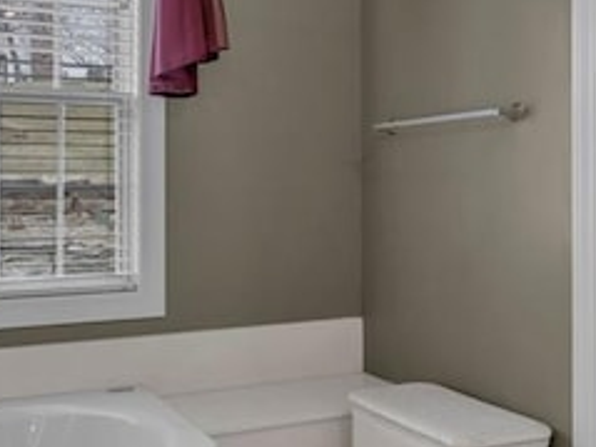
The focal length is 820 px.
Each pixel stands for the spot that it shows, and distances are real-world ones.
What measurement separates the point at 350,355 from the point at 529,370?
0.93 metres

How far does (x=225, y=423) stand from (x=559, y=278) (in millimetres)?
1083

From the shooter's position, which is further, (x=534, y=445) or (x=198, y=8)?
(x=198, y=8)

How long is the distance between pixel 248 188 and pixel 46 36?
905mm

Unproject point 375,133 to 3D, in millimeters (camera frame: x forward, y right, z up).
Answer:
(3171, 290, 349)

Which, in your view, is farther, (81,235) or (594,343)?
(81,235)

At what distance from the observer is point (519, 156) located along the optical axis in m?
2.48

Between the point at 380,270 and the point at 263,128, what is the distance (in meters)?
0.70

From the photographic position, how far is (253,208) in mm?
3066

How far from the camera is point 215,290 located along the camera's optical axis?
9.85 feet

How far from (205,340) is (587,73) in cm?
156

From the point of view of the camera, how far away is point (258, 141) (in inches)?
120

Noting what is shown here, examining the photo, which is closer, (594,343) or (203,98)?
(594,343)

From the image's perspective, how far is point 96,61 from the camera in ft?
9.07

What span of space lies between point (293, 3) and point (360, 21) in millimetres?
297

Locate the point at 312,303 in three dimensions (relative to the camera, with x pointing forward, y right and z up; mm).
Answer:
(3203, 50, -300)

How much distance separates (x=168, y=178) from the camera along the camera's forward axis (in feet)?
9.49

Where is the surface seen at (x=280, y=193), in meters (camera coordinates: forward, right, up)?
(3.12, -0.07, 0.12)

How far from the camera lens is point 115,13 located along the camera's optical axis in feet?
9.15

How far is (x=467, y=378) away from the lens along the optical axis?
2.73 metres

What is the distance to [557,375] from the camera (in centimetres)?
239
